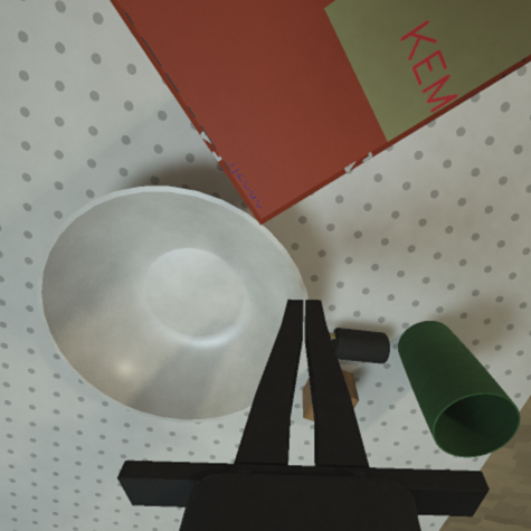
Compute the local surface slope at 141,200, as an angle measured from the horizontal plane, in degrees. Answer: 58
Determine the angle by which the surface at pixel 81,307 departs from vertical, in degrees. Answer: 40
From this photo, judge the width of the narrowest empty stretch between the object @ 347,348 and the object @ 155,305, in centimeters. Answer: 2
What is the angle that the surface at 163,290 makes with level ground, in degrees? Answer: 0
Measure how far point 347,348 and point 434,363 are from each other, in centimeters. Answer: 6
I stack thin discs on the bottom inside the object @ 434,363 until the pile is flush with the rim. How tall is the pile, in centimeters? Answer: 8
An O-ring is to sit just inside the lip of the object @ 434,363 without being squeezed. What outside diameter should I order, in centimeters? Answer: 5
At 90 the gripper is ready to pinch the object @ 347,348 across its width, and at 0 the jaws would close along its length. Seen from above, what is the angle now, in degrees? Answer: 7
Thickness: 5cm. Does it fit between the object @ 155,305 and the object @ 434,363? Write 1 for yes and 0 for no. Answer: 1
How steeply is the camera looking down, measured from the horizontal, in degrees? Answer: 67
